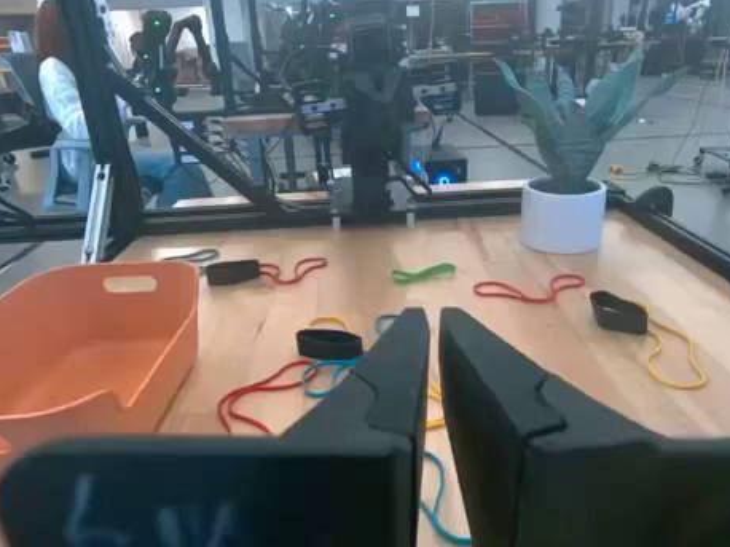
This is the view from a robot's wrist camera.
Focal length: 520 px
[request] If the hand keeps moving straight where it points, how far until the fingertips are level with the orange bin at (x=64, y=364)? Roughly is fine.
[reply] 28 cm.
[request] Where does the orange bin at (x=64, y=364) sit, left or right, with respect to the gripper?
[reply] Left.
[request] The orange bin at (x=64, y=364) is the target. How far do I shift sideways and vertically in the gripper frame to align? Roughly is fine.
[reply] 28 cm left; 18 cm down.
